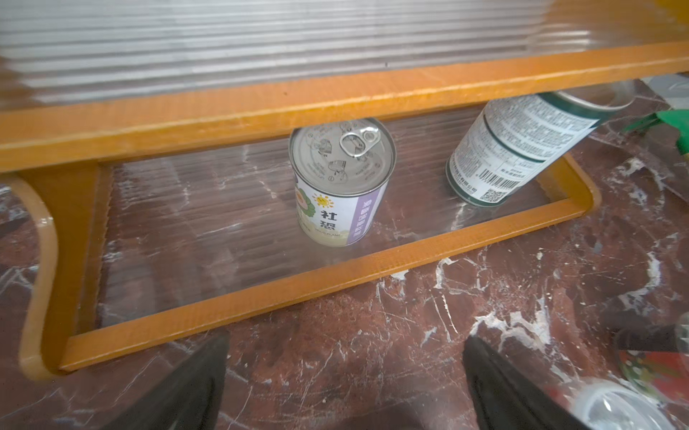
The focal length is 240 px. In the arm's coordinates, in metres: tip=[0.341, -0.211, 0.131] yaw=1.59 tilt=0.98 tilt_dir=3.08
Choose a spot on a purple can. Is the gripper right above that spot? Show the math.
Purple can: at (341, 181)
Where the gripper would land: (327, 354)
Gap right in the picture ≈ 0.002 m
Gap up in the picture ≈ 0.091 m
Picture right, in the arm's axes = (cos(yaw), sin(yaw)) = (cos(1.59), sin(1.59)) = (-0.019, 1.000)
Picture up, in the arm's axes = (-sin(yaw), cos(yaw)) = (-1.000, -0.019)
Move = gap right × picture right + gap up × picture up = 0.002 × (-0.019, 1.000) + 0.091 × (-1.000, -0.019) = (-0.091, 0.000) m
Target = tip + move = (0.341, -0.211) + (-0.091, 0.000) = (0.250, -0.211) m
Distance to move = √((-0.091)² + 0.000²) = 0.091 m
Lined up (within 0.02 m)? 0.091 ≥ 0.02, so no
